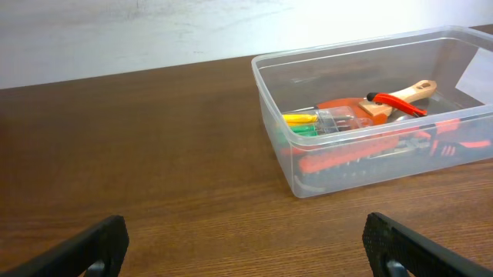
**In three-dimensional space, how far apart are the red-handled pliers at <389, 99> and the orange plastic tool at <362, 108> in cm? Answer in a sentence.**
The direct distance between the red-handled pliers at <389, 99> and the orange plastic tool at <362, 108> works out to 3.7 cm.

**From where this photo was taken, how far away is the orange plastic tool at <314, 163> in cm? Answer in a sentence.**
The orange plastic tool at <314, 163> is at a depth of 23.1 cm.

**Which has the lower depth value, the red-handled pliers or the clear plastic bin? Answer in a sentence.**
Of the red-handled pliers and the clear plastic bin, the one in front from the camera's view is the clear plastic bin.

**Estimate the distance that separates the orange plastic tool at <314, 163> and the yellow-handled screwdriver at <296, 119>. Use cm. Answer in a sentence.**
In the real scene, the orange plastic tool at <314, 163> and the yellow-handled screwdriver at <296, 119> are separated by 12.9 cm, point to point.

